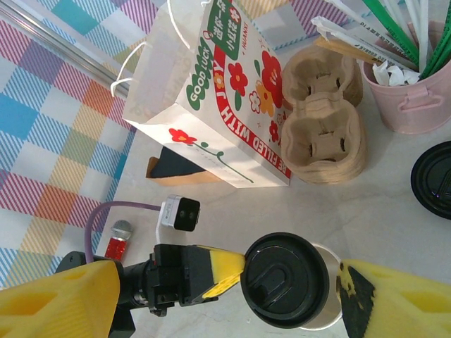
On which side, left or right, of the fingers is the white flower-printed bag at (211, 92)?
left
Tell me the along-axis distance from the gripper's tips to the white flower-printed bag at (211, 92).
around 26.2 cm
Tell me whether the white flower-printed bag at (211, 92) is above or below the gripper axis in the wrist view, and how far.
1.1 cm up
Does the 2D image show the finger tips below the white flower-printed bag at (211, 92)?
yes
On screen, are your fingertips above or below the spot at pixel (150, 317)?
above
